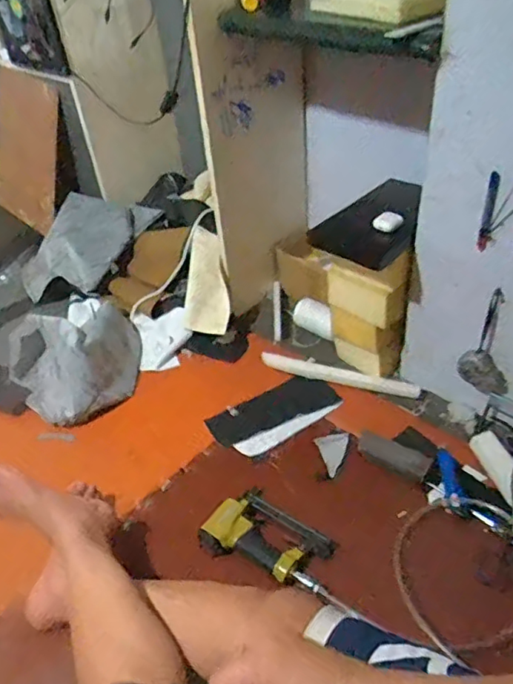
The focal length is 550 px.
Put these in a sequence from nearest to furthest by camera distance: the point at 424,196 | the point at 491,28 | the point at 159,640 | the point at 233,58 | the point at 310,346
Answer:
the point at 159,640
the point at 491,28
the point at 424,196
the point at 233,58
the point at 310,346

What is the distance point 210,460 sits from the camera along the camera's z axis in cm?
105.9

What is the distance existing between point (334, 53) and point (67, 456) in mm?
940

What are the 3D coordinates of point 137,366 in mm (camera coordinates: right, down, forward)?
(-272, 57, 1264)

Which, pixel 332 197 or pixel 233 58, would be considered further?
pixel 332 197

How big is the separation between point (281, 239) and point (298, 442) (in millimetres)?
528

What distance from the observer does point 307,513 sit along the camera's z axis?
97.0 centimetres

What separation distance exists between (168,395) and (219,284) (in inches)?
11.65

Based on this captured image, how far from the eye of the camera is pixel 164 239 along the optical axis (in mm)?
1473

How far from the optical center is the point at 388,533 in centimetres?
92.5

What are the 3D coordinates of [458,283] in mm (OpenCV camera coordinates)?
(359, -103, 980)

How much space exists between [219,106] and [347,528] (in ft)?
2.737

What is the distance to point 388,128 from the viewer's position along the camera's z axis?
1.140m

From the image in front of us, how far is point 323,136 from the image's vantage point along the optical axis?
4.149ft

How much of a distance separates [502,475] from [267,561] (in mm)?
437

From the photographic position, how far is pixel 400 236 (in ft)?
3.240

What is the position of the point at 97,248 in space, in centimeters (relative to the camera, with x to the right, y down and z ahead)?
(-41.2, -24.2, 144.4)

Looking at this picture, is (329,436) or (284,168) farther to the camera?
(284,168)

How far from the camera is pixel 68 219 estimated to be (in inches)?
60.92

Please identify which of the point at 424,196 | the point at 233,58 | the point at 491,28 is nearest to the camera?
the point at 491,28

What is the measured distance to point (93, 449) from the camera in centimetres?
112.6

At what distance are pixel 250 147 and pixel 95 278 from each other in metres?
0.524

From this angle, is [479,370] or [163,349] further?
[163,349]
